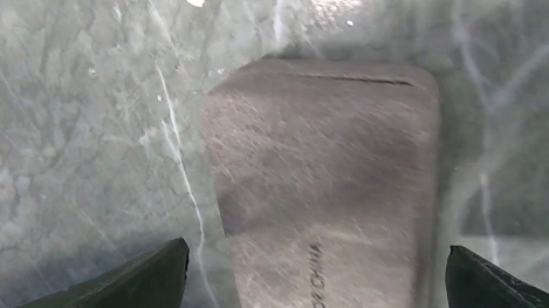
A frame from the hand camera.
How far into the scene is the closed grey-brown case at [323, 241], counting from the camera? Its depth is about 5.4in.
